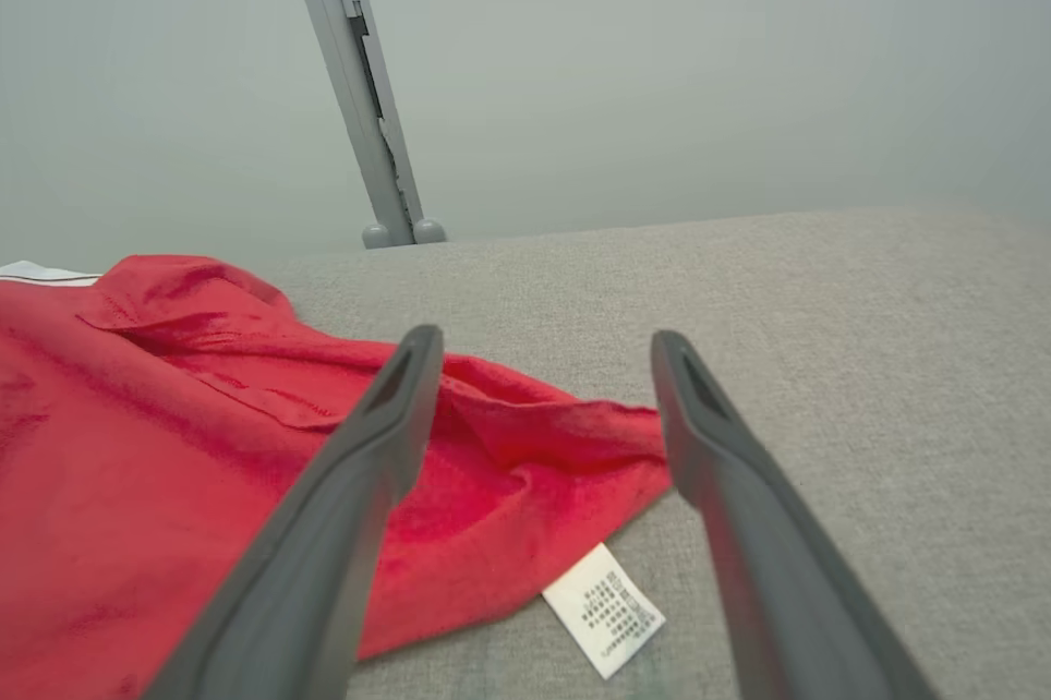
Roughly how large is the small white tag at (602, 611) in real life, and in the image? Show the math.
True size ≈ 2.4 cm
Opposite edges: (573, 636), (634, 586)
Size in the image = √((634 - 573)² + (636 - 586)²) = 79 px
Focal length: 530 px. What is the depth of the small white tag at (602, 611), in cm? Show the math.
Distance = focal length × true size / size in the image = 530 × 2.4 / 79 = 16.1 cm
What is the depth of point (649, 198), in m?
0.672
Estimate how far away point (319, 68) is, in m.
0.590
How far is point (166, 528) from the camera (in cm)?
19.4
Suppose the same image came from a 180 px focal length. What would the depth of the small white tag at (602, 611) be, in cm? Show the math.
Distance = focal length × true size / size in the image = 180 × 2.4 / 79 = 5.5 cm
